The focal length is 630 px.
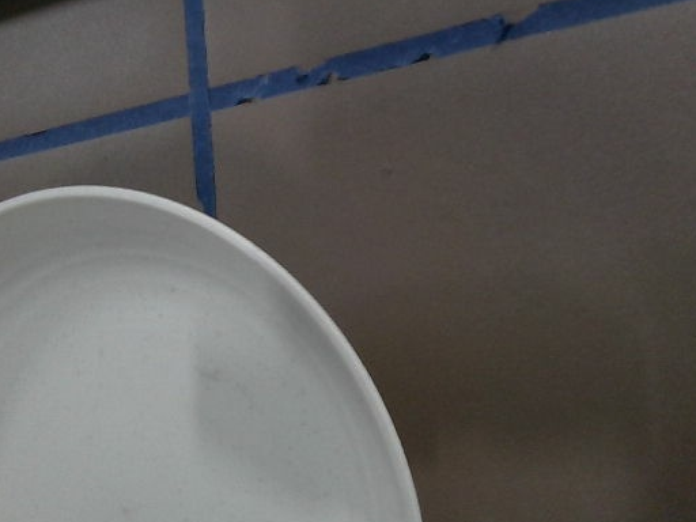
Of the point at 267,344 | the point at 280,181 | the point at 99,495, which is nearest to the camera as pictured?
the point at 267,344

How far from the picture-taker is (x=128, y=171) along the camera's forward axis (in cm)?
27.6

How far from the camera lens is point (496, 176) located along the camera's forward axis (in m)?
0.209

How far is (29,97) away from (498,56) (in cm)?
22.4

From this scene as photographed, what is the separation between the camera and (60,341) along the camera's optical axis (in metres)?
0.209

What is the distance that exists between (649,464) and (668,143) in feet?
0.319

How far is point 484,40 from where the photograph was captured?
0.695 ft

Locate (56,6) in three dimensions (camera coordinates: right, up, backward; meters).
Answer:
(-0.138, 0.120, -0.298)

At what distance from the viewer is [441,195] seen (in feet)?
0.711

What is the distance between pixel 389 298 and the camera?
22.4 cm

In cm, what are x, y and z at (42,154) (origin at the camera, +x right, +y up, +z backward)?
(-14.3, 5.0, -29.8)

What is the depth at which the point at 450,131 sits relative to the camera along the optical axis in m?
0.216

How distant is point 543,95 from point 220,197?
0.130 meters

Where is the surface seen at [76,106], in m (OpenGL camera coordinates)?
(-0.124, 0.071, -0.290)

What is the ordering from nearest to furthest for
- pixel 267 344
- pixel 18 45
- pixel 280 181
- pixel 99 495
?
pixel 267 344, pixel 99 495, pixel 280 181, pixel 18 45

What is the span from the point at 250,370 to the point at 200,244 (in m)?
0.040

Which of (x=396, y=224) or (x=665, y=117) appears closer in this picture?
(x=665, y=117)

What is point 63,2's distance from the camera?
0.296 metres

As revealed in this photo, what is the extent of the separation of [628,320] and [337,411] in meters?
0.093

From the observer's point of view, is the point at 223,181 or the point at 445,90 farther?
the point at 223,181

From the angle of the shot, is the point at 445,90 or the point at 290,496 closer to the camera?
the point at 290,496

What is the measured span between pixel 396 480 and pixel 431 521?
6.1 centimetres

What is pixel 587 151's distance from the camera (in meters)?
0.197
